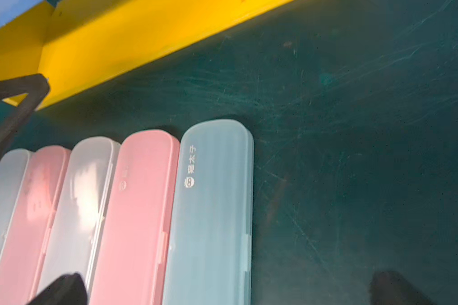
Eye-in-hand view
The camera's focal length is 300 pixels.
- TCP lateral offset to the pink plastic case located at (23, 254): 239 millimetres left
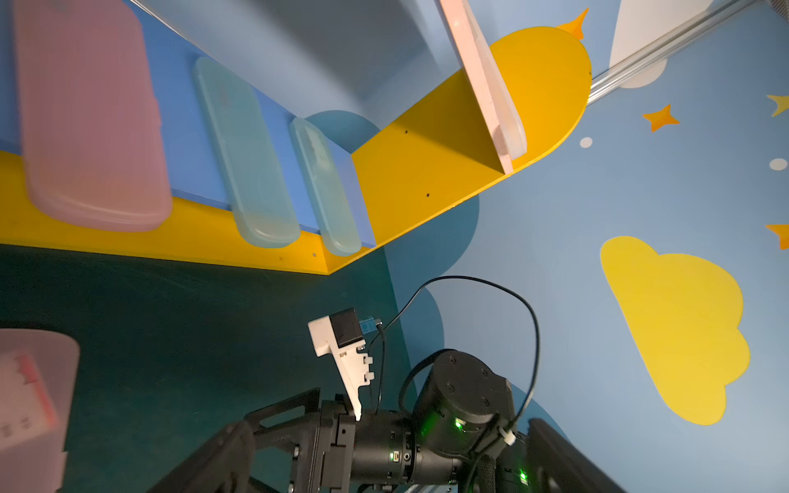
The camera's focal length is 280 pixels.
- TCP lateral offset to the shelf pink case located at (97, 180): 200 millimetres left
